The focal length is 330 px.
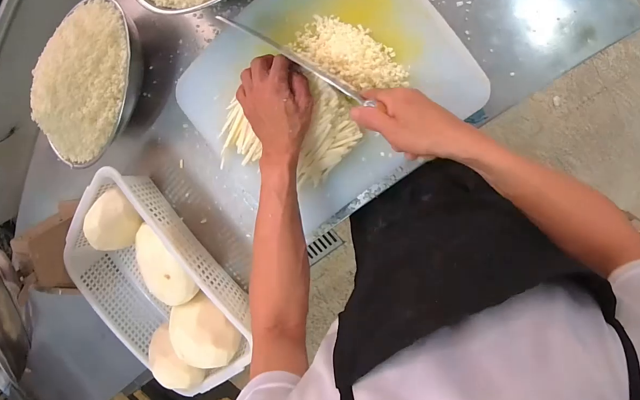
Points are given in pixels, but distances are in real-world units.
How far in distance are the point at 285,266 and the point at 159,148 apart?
0.389 metres

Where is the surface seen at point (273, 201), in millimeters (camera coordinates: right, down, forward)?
(-57, 2, 408)

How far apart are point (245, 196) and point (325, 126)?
204mm

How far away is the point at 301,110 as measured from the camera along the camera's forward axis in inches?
16.00

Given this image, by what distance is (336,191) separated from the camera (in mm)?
501

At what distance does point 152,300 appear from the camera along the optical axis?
2.360 feet

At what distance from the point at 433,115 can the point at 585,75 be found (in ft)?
4.627

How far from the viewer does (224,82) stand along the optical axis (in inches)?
19.17

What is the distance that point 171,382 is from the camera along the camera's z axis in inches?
23.01

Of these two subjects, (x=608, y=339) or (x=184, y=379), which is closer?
(x=608, y=339)

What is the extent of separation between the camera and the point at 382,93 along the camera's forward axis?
1.206 ft

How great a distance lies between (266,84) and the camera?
1.314 feet

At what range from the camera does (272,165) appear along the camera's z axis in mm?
415

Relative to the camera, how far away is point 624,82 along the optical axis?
3.360ft

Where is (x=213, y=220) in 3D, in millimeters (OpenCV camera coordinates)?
(-202, 34, 606)

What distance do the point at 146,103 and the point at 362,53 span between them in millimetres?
426

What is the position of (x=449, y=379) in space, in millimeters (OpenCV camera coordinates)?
(78, 114, 176)

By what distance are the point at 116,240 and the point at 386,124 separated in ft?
1.729

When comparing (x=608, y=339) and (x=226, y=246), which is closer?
(x=608, y=339)

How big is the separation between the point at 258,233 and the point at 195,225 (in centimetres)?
26.5
